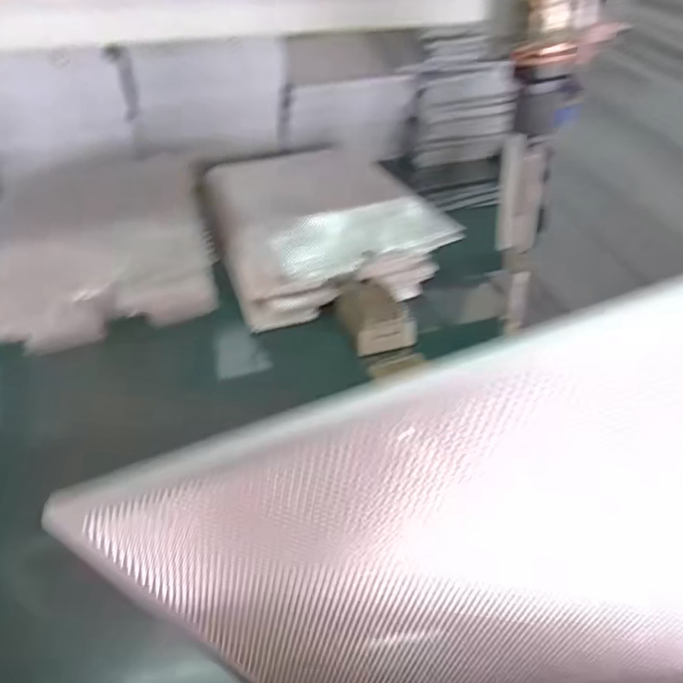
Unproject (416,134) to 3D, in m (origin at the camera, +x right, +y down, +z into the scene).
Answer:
(0.161, -0.449, 1.144)

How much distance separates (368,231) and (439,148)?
0.424m

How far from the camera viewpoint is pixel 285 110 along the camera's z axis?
1030mm

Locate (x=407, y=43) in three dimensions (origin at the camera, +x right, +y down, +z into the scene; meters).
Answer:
(0.132, -0.598, 1.059)

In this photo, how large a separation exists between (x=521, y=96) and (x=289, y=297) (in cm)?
52.7

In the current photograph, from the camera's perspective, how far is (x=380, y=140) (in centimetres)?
113.3

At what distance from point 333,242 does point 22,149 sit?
57.4 centimetres

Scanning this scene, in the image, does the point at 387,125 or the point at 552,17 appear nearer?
the point at 552,17

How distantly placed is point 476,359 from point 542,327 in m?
0.025

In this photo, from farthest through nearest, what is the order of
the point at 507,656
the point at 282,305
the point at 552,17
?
the point at 282,305
the point at 507,656
the point at 552,17

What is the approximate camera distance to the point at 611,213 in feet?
1.965

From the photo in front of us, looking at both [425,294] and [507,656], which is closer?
[507,656]

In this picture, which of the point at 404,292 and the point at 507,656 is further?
the point at 404,292

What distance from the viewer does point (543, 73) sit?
0.953 ft

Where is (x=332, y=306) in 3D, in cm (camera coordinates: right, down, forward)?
(-1.6, -5.7, 83.5)

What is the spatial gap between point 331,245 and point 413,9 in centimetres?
34.8

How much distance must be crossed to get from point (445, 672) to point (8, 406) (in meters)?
0.952

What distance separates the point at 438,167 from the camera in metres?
1.158

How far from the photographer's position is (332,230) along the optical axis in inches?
32.24

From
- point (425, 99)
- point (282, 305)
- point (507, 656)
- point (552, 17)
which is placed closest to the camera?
point (552, 17)

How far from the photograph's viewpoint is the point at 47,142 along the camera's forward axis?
2.969ft

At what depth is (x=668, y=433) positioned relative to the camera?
0.233 meters

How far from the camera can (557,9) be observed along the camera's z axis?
277mm
